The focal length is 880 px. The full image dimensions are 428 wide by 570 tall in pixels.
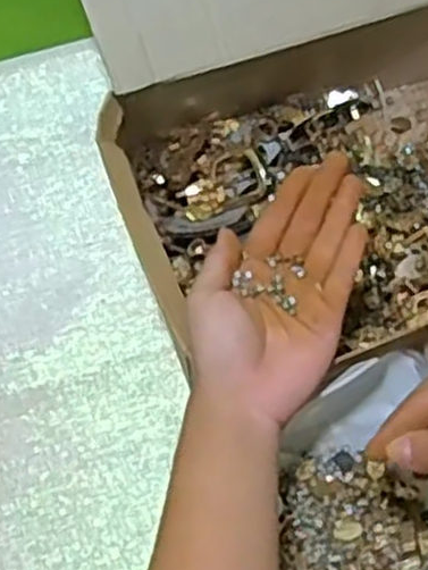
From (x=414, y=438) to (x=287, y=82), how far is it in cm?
30.3

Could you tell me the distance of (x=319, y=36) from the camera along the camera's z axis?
590 mm

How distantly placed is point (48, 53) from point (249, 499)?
43.2 centimetres

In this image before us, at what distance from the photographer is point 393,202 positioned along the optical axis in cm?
59.3

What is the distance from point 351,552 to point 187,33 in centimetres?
33.7

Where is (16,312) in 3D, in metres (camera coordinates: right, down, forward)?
(-0.135, 0.019, 0.632)

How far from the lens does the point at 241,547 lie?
1.305 ft

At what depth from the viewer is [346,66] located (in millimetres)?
621

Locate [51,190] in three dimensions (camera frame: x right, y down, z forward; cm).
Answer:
(-11.8, -7.0, 66.7)

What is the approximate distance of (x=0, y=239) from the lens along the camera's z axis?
0.66 meters

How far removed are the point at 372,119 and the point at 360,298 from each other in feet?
0.55

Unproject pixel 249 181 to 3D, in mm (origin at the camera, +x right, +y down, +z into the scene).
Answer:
(25, -72, 614)

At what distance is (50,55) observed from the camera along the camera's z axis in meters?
0.71

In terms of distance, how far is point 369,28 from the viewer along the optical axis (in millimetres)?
597

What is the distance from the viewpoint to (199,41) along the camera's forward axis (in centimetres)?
57.2

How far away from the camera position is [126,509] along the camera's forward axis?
1.862 ft
